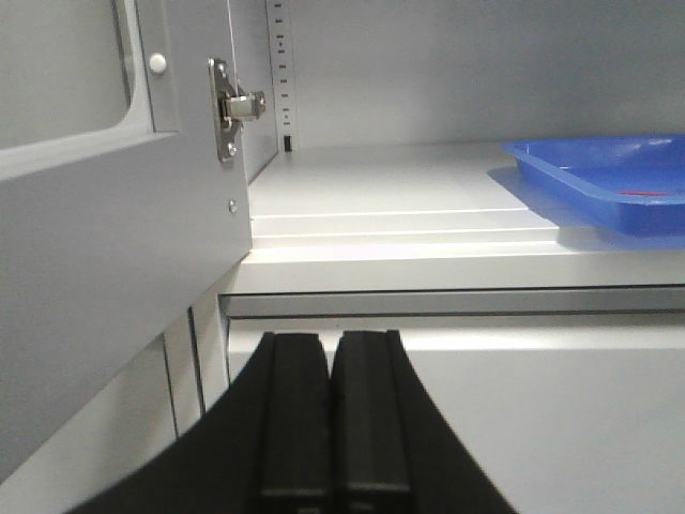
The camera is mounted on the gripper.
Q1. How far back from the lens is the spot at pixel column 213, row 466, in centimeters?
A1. 7.1 cm

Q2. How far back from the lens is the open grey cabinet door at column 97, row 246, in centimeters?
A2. 19.3 cm

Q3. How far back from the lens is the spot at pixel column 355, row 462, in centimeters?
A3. 7.6 cm

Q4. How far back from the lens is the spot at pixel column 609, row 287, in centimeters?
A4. 36.0 cm

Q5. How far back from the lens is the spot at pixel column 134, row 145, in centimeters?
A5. 21.8 cm

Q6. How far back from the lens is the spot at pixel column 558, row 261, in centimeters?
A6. 35.1 cm

